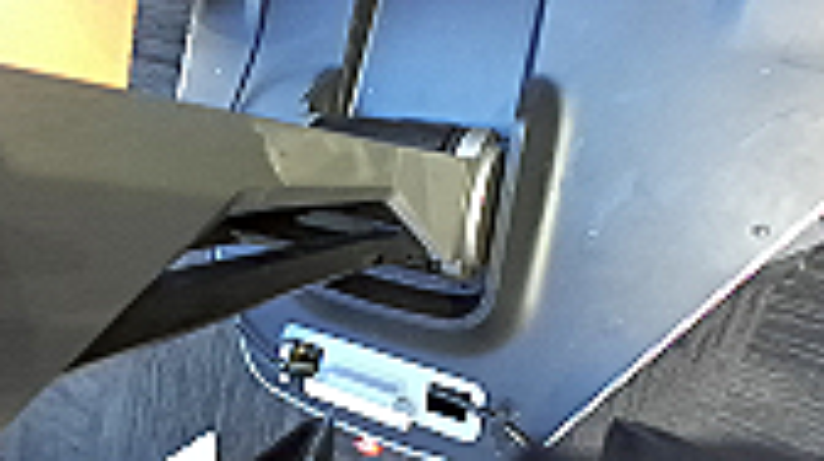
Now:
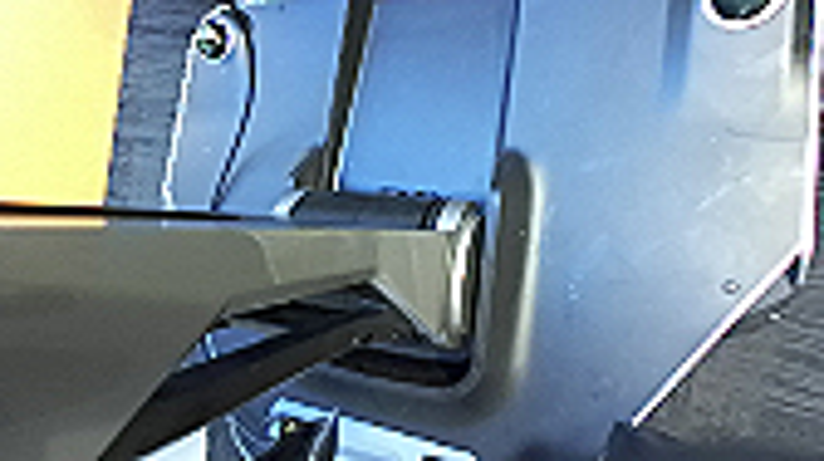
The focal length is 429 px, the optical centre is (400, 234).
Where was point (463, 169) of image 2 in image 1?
[487, 99]
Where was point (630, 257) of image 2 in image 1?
[657, 195]
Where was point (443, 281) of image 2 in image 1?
[460, 210]
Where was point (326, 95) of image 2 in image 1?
[345, 13]
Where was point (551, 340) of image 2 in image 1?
[566, 277]
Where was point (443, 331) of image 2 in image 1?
[458, 259]
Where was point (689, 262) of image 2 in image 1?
[719, 202]
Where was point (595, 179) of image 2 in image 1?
[629, 111]
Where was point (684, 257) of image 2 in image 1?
[715, 197]
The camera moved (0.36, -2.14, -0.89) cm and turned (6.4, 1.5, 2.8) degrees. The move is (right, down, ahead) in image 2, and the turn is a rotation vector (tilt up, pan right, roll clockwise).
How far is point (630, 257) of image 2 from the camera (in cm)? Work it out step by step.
Match in image 1: (657, 195)
Lens distortion: small
Corrected for the turn = (657, 195) rotated by (-6.4, -1.5, -2.8) degrees = (640, 231)
Shift in y = 231 − 257 = -26 px
Pixels from centre = 231 − 234 = -3 px
Depth = (focal length × move down − pixels from centre × move ahead) / shift = (429 × (-2.14) − (-3) × (-0.89)) / (-26) = (-918.06 − 2.67) / (-26) = -920.73 / (-26) = 35.4 cm
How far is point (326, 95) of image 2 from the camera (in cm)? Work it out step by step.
Match in image 1: (345, 13)
Lens distortion: small
Corrected for the turn = (345, 13) rotated by (-6.4, -1.5, -2.8) degrees = (327, 73)
Shift in y = 73 − 95 = -22 px
Pixels from centre = 73 − 234 = -161 px
Depth = (focal length × move down − pixels from centre × move ahead) / shift = (429 × (-2.14) − (-161) × (-0.89)) / (-22) = (-918.06 − 143.29) / (-22) = -1061.35 / (-22) = 48.2 cm
